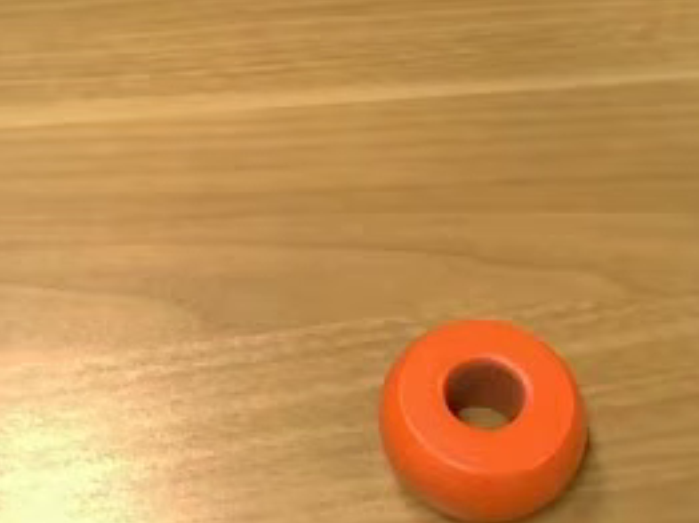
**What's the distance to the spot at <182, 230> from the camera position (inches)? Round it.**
11 inches

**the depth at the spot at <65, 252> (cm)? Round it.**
27 centimeters

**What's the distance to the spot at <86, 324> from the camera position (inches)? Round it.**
10 inches

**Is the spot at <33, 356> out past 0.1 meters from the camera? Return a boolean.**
True

